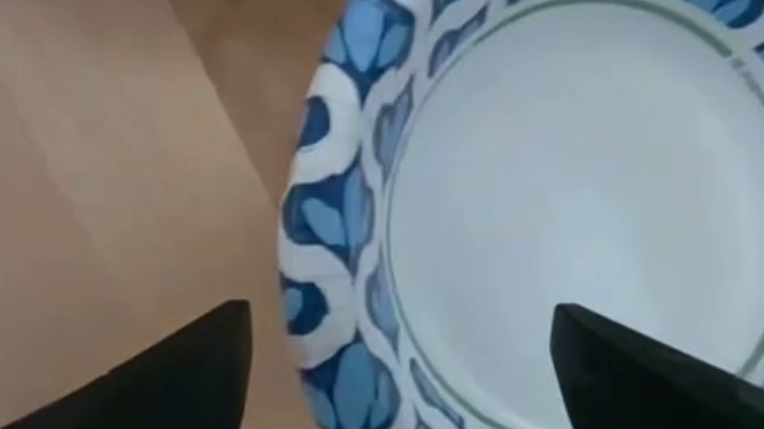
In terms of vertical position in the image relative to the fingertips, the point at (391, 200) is further up.
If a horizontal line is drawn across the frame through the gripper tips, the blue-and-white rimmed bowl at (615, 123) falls above it.
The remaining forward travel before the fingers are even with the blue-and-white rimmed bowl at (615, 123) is 7.5 cm.
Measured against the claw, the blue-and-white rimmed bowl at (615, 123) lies right.
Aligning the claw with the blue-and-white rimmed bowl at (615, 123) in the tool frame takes 6.5 cm right and 2.8 cm up.
